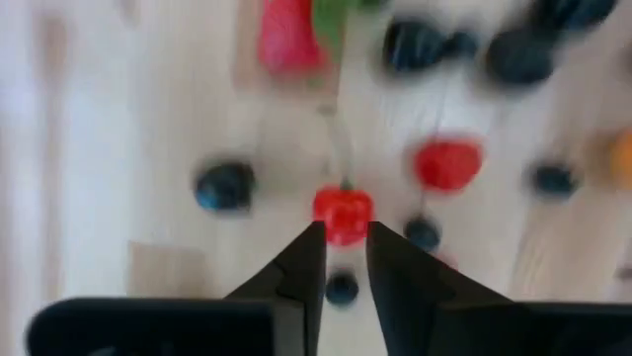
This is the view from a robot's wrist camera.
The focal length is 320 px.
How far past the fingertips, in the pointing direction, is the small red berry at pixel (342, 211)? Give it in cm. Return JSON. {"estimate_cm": 1.5}
